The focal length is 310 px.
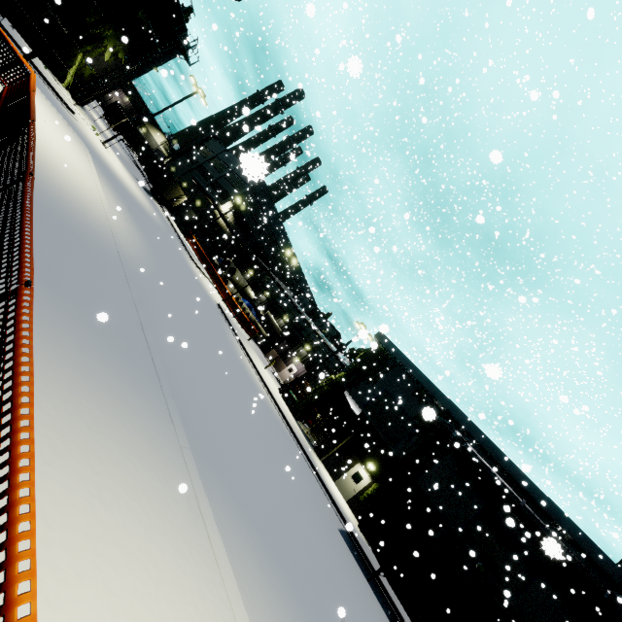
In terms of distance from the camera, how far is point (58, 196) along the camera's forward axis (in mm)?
8719

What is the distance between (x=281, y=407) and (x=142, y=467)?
1888 cm

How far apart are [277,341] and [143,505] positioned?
127 ft

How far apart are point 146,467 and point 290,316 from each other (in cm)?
4009

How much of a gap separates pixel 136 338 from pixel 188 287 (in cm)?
1454

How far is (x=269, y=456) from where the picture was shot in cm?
1271

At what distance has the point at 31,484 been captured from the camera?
1.83 metres

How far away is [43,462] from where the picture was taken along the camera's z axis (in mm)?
3264

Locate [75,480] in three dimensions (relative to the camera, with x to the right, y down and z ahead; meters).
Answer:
(-2.64, 1.90, 3.48)

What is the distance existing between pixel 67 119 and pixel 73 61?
1040cm

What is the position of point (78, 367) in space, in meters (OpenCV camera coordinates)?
(-3.57, 0.87, 4.77)

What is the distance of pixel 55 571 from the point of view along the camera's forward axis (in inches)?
107

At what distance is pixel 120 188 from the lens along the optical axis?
21.6 m

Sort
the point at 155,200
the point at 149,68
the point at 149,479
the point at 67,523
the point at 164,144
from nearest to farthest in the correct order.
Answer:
the point at 67,523, the point at 149,479, the point at 149,68, the point at 155,200, the point at 164,144

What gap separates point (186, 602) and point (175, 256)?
24.9 metres

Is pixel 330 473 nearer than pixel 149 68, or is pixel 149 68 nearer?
pixel 330 473

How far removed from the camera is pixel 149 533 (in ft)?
13.0

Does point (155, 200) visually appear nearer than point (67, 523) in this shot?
No

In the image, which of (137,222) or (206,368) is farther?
(137,222)

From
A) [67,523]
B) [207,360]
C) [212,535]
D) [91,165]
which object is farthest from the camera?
[91,165]

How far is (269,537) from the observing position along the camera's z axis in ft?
25.6

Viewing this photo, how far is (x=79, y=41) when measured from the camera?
24.5 meters

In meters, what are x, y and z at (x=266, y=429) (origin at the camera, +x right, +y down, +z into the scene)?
(-2.19, 5.86, 15.43)
